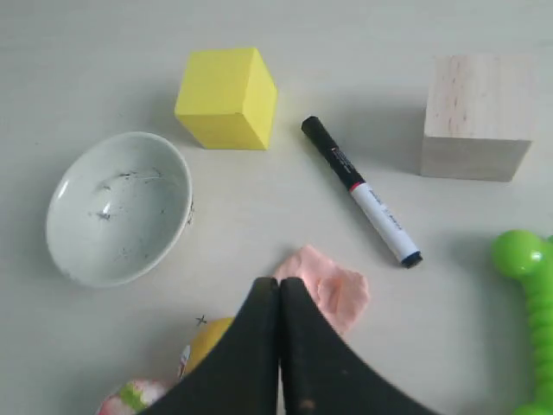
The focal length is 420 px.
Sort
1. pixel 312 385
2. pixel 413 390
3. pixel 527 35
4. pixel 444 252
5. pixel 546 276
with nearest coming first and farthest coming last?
pixel 312 385 < pixel 546 276 < pixel 413 390 < pixel 444 252 < pixel 527 35

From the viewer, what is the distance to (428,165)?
308mm

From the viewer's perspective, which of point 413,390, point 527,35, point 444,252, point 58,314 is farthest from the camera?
point 58,314

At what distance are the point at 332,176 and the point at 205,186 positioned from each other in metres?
0.114

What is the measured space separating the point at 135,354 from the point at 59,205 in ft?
0.443

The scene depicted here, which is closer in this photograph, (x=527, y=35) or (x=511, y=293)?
(x=511, y=293)

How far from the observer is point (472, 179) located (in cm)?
31.4

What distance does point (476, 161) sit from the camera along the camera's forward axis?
28.8cm

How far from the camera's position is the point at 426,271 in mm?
300

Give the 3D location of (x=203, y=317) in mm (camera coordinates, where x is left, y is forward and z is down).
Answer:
(56, 334, 99)

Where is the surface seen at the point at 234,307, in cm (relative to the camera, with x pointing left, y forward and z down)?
(3.1, 33.0, 9.0)

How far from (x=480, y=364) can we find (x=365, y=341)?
71 mm

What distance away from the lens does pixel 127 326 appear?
351 millimetres

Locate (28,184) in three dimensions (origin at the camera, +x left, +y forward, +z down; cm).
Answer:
(25.3, 44.0, -0.6)

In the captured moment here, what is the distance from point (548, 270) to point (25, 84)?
541 millimetres

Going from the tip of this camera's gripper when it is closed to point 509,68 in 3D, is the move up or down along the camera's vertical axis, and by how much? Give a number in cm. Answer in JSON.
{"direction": "up", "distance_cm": 11.1}

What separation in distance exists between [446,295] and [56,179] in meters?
0.373

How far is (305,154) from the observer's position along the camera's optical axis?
1.186 ft

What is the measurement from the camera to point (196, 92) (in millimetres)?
333

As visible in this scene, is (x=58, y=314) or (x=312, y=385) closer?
(x=312, y=385)

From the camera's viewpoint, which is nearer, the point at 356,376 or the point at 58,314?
the point at 356,376

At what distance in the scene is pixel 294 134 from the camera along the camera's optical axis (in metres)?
0.372

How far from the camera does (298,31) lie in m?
0.412

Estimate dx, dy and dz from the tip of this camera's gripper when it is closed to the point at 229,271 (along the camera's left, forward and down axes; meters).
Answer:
(0.038, 0.222, 0.032)

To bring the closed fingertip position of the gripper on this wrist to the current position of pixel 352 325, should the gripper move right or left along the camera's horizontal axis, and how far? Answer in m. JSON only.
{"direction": "right", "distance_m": 0.052}

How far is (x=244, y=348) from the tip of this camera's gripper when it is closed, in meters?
0.041

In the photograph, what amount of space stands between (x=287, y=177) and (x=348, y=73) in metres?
0.109
